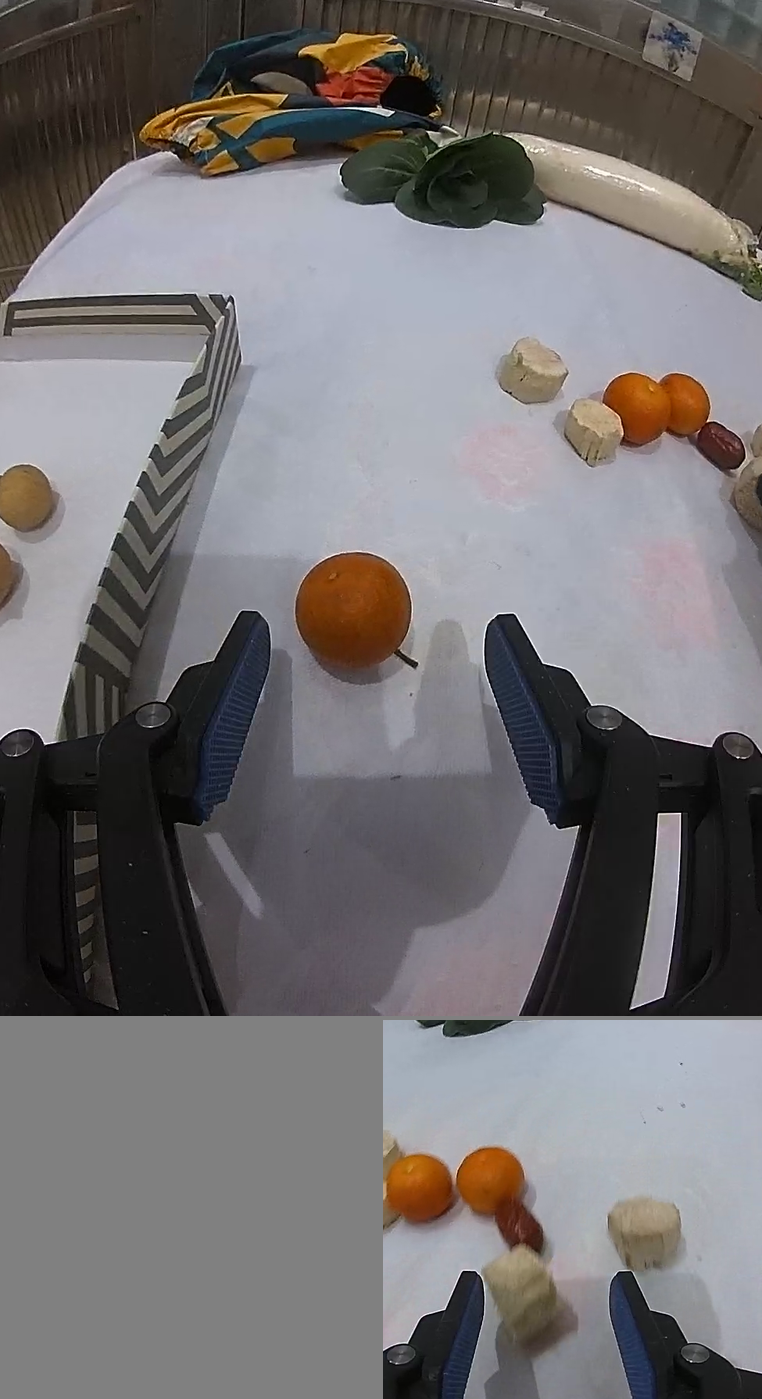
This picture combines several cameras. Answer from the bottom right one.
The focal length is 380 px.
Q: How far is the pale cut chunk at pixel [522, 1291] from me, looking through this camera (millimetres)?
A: 120
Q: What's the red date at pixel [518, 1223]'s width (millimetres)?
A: 16
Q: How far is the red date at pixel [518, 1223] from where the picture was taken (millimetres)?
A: 152
